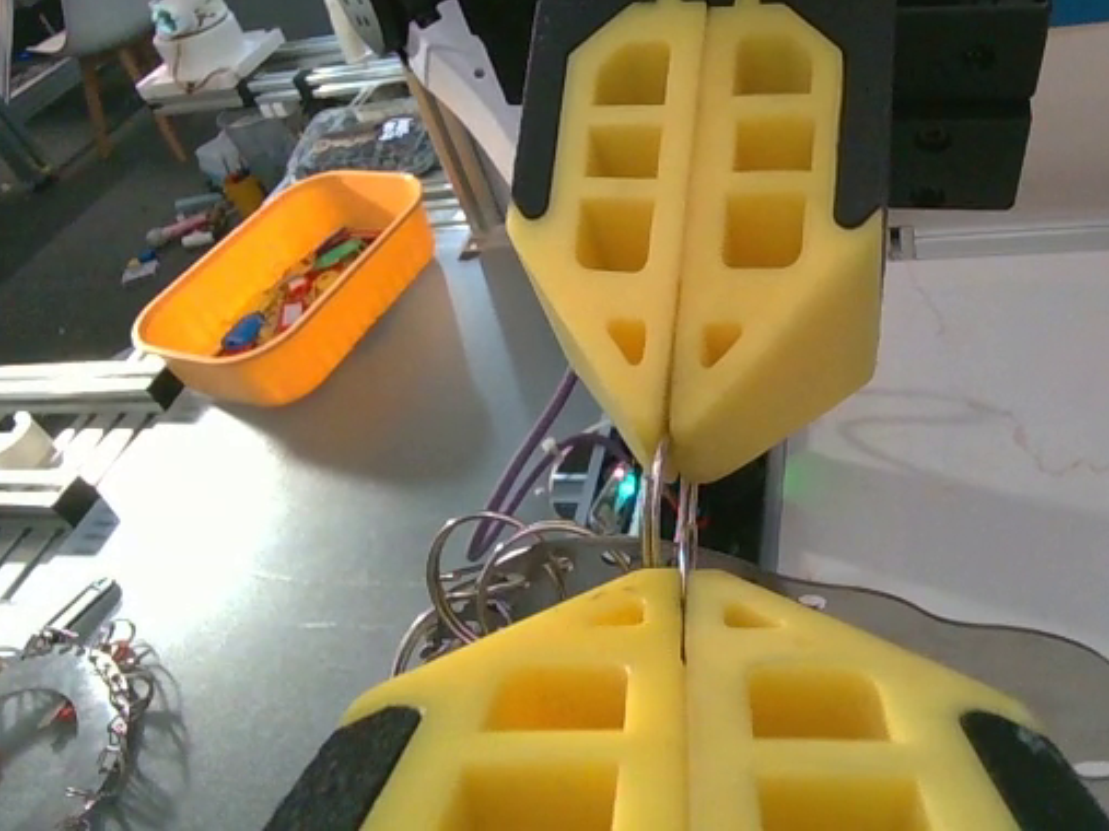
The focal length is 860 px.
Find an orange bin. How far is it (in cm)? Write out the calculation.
Pixel: (187, 318)
Edges: (189, 383), (417, 182)
Span in pixels = sqrt((417 - 189)**2 + (383 - 182)**2) = 304 px
Actual span ~ 24.2 cm
Depth = focal length * actual span / span in pixels = 860 * 24.2 / 304 = 68.5 cm
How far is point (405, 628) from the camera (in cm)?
49.5
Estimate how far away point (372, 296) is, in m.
0.703
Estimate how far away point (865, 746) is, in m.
0.060
